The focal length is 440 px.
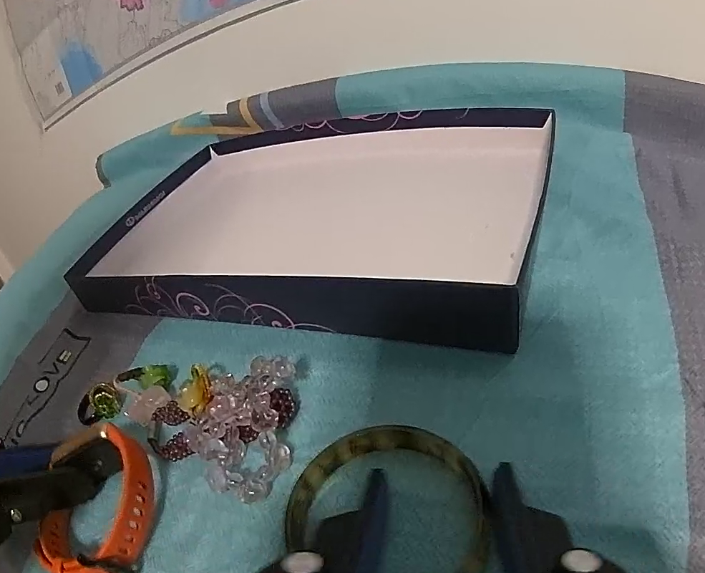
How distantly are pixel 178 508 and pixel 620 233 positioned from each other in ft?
0.746

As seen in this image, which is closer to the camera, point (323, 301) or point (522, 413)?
point (522, 413)

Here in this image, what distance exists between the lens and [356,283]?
156 millimetres

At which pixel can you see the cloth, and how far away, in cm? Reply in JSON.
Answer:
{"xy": [649, 379], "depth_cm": 12.2}

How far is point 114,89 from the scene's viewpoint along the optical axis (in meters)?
0.520

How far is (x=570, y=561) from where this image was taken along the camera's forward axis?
6.2 cm

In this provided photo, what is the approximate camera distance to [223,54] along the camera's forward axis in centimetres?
43.1

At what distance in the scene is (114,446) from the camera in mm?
144

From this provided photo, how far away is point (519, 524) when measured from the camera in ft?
0.257

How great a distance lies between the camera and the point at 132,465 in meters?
0.128

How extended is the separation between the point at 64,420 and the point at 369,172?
244 mm

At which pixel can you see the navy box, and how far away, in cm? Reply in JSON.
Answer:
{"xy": [306, 314], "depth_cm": 18.0}

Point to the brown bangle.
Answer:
[388,530]

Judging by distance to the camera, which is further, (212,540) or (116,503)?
(116,503)

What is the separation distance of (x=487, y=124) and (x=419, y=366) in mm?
194

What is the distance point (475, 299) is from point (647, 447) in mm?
73

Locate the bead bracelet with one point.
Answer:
(240, 443)

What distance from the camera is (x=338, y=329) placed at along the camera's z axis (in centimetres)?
17.8

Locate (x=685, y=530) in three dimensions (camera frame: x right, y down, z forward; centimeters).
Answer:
(9.0, 6.4, 8.0)

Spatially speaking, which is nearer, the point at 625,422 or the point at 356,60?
the point at 625,422

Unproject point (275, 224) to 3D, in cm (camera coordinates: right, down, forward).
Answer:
(-4.9, -4.0, 27.4)
